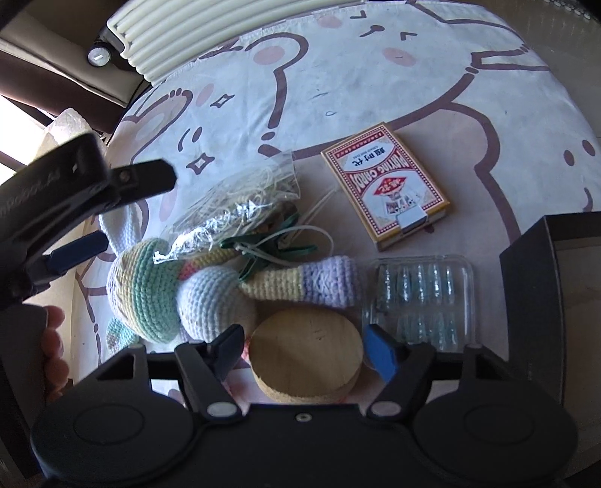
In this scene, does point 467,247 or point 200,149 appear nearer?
point 467,247

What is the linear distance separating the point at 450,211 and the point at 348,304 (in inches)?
3.65

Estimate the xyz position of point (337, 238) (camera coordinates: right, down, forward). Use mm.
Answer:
(21, -15, 179)

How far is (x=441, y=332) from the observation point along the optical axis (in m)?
0.144

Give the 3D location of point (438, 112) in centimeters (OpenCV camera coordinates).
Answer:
(10.9, -12.3, 18.5)

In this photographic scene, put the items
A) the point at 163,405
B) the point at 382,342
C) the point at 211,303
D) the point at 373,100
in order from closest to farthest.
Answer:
the point at 163,405 → the point at 382,342 → the point at 211,303 → the point at 373,100

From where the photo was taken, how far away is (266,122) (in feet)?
0.746

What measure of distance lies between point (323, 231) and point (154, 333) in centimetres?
13.7

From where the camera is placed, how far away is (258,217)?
174 mm

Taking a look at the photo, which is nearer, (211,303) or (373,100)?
(211,303)

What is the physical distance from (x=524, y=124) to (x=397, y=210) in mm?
158

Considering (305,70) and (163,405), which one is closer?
(163,405)

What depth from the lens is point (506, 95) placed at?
0.170 metres

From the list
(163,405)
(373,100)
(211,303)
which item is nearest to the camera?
(163,405)

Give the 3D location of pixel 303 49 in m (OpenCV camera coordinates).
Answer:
(-0.001, -0.246, 0.253)

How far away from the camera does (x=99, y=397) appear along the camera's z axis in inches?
1.94

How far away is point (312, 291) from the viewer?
0.501 feet

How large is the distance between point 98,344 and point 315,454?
0.922ft

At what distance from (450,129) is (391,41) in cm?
14.8

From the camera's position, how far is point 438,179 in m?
0.171

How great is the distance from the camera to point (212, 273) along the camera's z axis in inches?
6.26

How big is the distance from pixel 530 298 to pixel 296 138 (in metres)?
0.200

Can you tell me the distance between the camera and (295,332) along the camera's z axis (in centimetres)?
12.8
